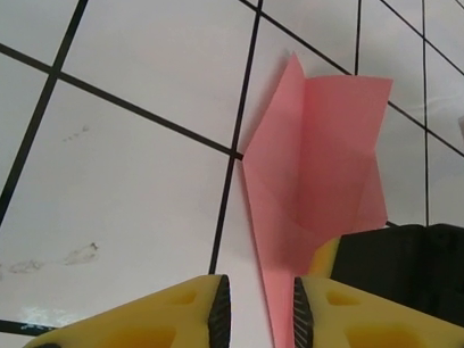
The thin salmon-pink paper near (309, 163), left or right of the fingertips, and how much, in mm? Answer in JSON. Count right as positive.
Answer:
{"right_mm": 31}
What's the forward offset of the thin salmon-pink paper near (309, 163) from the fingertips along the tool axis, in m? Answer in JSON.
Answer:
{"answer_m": 0.177}
